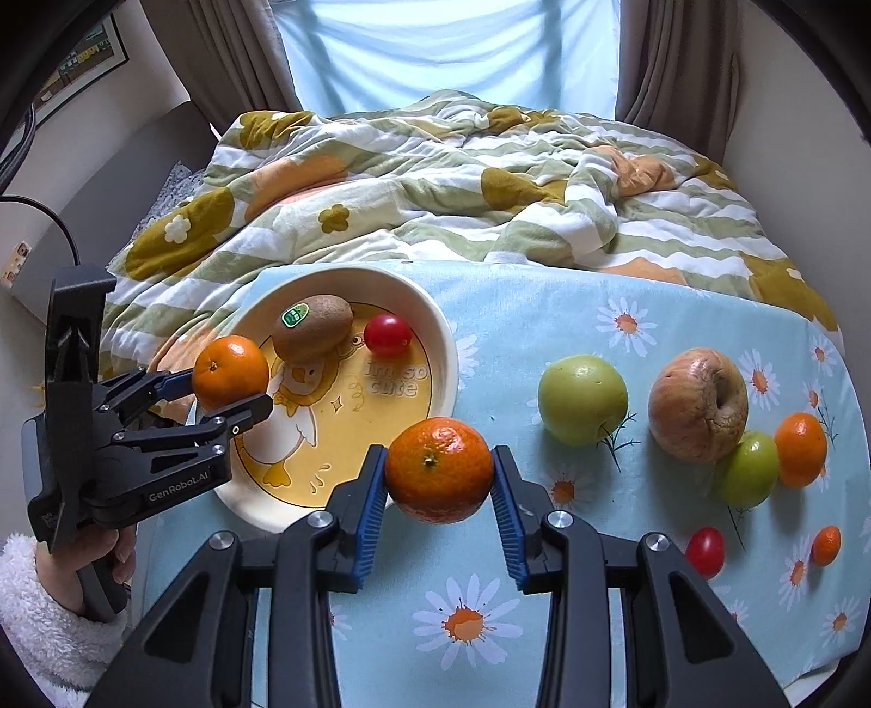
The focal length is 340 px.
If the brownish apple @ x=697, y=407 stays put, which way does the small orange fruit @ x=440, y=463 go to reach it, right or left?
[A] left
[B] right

[B] right

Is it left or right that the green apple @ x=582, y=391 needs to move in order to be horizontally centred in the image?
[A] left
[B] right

[A] left

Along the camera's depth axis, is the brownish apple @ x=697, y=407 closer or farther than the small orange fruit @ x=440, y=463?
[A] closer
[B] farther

[B] farther

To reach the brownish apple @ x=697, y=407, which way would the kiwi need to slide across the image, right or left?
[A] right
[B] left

[A] right

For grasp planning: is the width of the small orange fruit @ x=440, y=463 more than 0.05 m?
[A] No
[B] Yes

[A] No

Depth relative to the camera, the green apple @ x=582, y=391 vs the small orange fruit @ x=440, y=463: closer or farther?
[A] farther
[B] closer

[A] farther

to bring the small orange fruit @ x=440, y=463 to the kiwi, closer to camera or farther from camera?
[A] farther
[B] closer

[A] farther

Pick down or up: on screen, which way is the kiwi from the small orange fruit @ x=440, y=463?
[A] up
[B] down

[A] up

